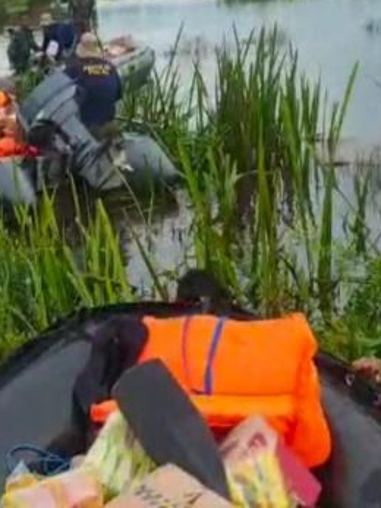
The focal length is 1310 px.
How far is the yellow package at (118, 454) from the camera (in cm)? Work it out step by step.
Opposite edges: (109, 414), (148, 474)
True size ≈ 13.7 cm
Size in the image = √((148 - 109)² + (474 - 414)²) = 72 px
Distance from the camera = focal length · true size / size in the image = 1310 · 13.7 / 72 = 249.3 cm
